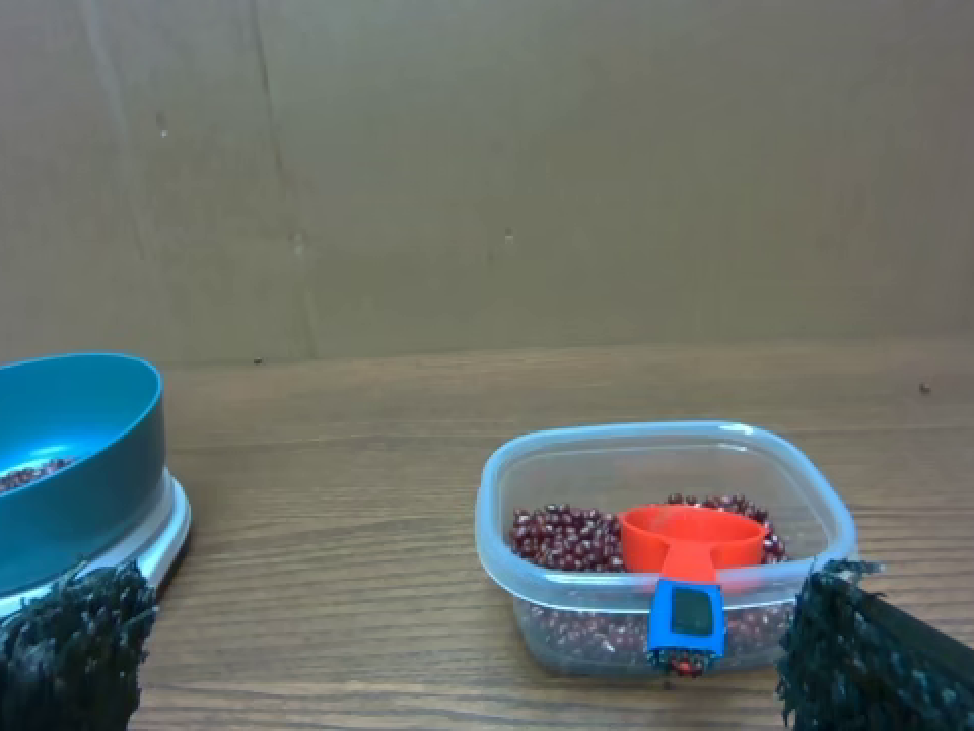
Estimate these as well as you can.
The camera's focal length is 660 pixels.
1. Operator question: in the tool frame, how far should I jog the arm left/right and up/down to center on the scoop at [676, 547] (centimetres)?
8.1 centimetres to the right, then 10.8 centimetres down.
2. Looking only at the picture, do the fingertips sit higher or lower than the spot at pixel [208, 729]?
Higher.
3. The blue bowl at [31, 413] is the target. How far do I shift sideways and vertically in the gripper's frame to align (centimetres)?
28.3 centimetres to the left, then 13.0 centimetres down.
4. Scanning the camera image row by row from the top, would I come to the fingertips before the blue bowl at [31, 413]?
No.
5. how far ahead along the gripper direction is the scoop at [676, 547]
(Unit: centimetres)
14.1 centimetres.
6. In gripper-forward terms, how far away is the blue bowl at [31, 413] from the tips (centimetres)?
28.9 centimetres.
